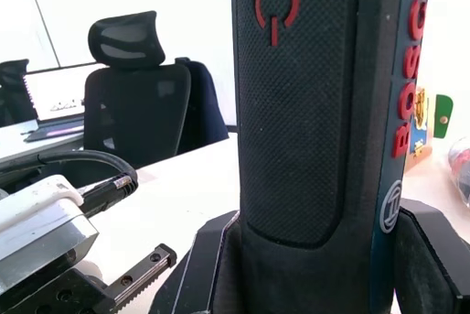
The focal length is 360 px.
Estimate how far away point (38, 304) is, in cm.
14.7
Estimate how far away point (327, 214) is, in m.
0.07
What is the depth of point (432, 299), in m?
0.07
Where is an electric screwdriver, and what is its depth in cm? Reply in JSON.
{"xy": [327, 56], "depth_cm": 6.0}
